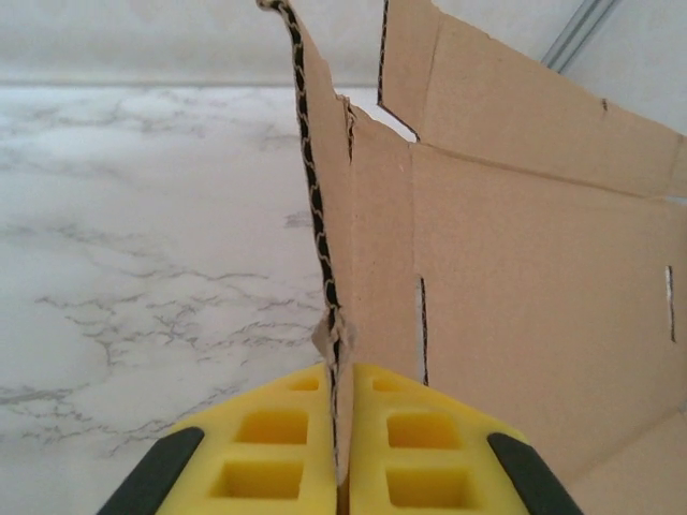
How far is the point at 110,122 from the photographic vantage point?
308 mm

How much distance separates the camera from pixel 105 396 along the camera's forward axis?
19.6 centimetres

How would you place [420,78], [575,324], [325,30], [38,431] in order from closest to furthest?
[420,78] < [38,431] < [575,324] < [325,30]

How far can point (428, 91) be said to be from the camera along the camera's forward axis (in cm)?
14.8

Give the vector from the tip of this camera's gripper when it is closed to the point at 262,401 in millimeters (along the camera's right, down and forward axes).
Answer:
(-15, -4, -22)

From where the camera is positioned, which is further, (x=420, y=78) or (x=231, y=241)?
(x=231, y=241)

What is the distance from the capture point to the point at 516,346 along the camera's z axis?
0.18 meters

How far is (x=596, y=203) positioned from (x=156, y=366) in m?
0.25

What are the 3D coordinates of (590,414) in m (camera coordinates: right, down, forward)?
(0.133, 0.085, 0.223)

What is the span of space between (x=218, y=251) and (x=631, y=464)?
0.919 feet

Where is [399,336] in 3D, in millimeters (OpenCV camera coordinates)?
(18, 26, 133)

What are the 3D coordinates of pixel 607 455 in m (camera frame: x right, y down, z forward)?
(0.148, 0.112, 0.232)

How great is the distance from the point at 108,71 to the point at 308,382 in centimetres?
37.4

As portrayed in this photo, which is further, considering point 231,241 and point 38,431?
point 231,241

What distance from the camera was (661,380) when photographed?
0.28 m

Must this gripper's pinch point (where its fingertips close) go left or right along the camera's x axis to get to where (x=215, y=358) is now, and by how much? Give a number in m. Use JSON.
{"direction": "left", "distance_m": 0.069}

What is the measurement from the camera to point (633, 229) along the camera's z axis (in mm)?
254

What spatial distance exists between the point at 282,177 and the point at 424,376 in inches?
9.10

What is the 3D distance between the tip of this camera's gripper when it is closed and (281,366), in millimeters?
149

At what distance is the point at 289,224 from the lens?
0.31 metres

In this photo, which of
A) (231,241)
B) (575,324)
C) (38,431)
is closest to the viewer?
(38,431)

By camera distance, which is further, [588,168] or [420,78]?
[588,168]

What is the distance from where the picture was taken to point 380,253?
129mm

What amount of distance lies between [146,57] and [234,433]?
1.280 ft

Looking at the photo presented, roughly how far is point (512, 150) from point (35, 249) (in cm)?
25.1

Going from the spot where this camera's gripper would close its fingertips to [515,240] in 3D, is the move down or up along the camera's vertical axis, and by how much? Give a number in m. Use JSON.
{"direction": "up", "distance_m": 0.036}

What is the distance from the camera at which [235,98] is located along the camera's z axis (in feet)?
1.25
